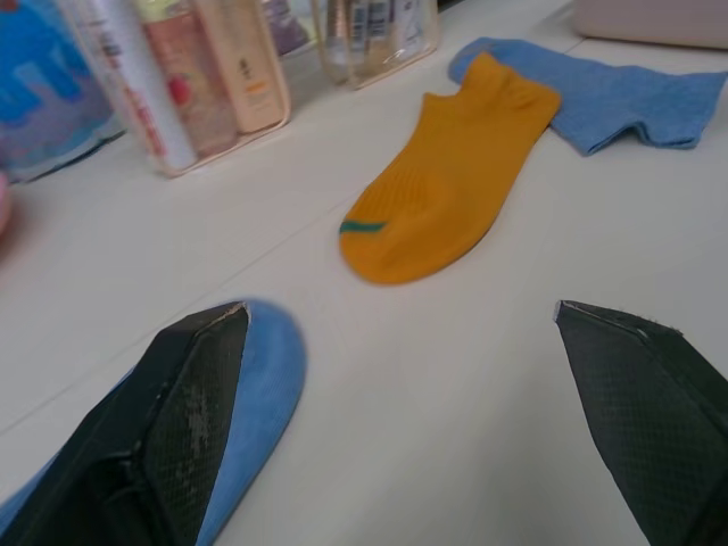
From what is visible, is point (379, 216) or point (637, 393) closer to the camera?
point (637, 393)

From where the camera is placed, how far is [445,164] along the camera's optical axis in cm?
26.1

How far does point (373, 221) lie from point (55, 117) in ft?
1.076

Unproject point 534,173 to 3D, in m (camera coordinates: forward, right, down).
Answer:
(0.246, 0.097, -0.054)

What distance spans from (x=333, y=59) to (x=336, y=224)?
20.5 cm

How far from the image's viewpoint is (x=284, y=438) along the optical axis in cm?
15.9

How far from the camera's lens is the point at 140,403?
60mm

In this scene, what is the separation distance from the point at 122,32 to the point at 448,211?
9.44 inches

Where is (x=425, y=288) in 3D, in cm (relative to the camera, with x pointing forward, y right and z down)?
(19.9, 2.9, 0.8)

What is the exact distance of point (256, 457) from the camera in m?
0.152

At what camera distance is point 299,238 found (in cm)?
25.0

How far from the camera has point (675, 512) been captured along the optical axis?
0.207ft

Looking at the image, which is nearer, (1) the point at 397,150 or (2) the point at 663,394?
(2) the point at 663,394

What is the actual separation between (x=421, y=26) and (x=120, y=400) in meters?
0.454

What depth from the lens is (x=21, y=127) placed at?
0.369 meters

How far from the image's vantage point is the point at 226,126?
353 mm

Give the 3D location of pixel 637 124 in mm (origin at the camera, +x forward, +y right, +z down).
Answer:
(242, 153, -81)

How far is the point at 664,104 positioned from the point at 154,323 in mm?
306

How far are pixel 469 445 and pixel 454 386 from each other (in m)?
0.025

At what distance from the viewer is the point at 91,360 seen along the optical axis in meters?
0.212

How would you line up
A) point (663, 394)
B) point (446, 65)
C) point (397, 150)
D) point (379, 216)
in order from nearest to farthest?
point (663, 394), point (379, 216), point (397, 150), point (446, 65)

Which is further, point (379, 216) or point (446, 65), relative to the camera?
point (446, 65)

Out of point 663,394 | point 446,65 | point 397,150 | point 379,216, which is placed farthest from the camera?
point 446,65
